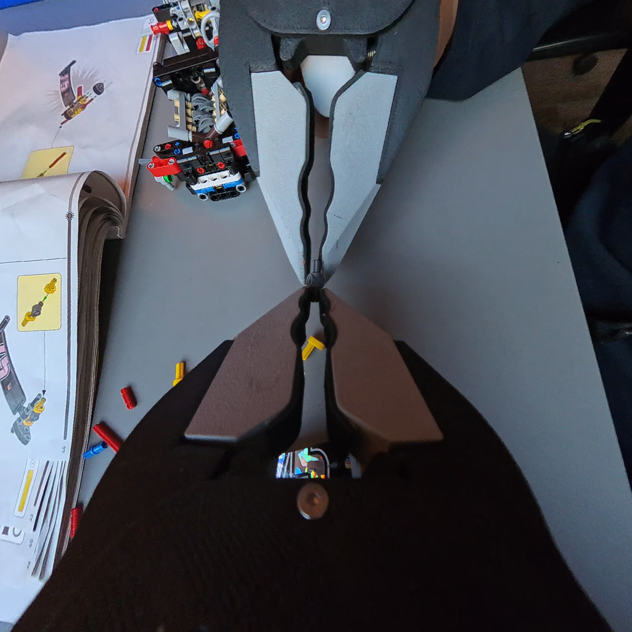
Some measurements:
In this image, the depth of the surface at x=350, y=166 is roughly 12.6 centimetres.
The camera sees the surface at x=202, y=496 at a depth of 5.0 centimetres.
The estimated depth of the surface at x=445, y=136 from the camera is 20.4 centimetres.
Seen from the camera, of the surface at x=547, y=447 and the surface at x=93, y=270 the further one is the surface at x=93, y=270.
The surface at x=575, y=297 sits 16.2 centimetres from the camera.
